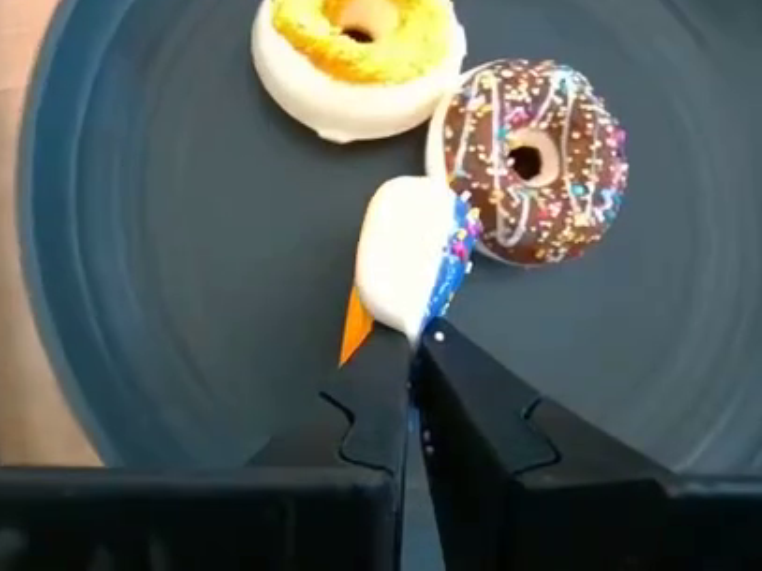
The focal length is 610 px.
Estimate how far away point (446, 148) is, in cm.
13.5
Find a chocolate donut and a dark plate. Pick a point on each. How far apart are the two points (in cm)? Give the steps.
Chocolate donut: at (527, 137), depth ~ 13.8 cm
Dark plate: at (706, 336), depth ~ 15.0 cm
Gap across the image ~ 6.8 cm
Depth gap = 15.0 - 13.8 = 1.2 cm
Distance = sqrt(gap across the image**2 + depth gap**2) = sqrt(6.8**2 + 1.2**2) = 6.9 cm
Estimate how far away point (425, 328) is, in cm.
9.7
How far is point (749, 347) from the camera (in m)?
0.148
